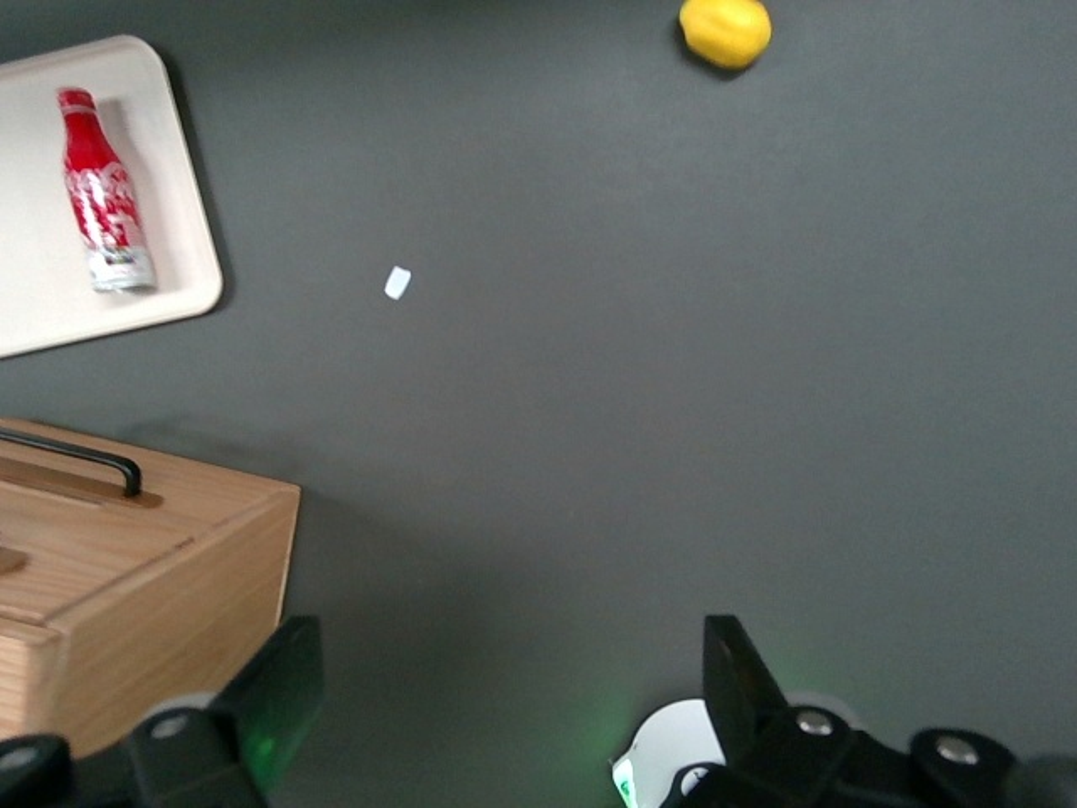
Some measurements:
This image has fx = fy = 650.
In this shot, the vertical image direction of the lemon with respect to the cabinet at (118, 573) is up.
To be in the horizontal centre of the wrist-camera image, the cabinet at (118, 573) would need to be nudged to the right.
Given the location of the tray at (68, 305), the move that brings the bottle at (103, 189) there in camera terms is 8 cm left, 10 cm down and 6 cm forward.
